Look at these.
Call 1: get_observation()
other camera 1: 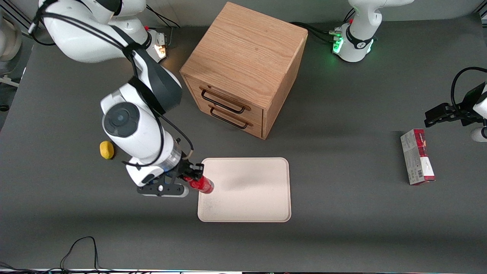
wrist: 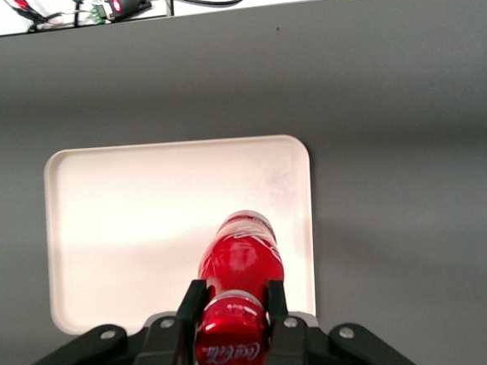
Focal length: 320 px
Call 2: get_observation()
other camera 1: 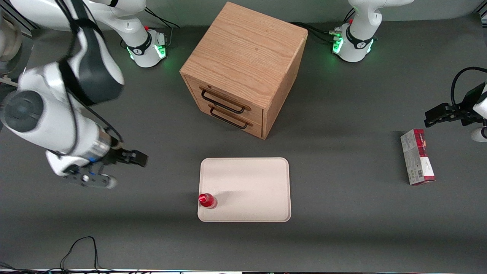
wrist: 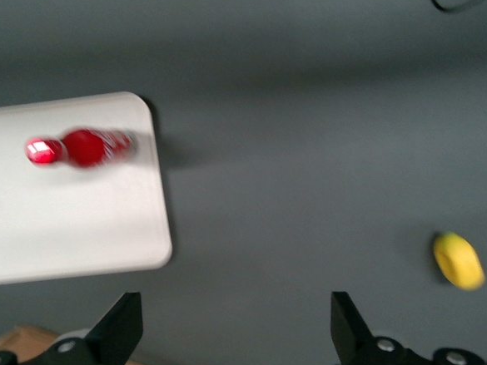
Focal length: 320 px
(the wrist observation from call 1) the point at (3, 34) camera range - 488mm
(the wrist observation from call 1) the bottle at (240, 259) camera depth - 161mm
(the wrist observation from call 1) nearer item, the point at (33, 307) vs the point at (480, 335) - The point at (480, 335)
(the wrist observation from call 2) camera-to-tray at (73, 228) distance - 507mm
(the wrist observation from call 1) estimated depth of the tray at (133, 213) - 455mm
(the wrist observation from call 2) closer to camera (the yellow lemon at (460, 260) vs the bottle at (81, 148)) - The bottle
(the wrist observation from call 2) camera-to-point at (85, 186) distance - 497mm
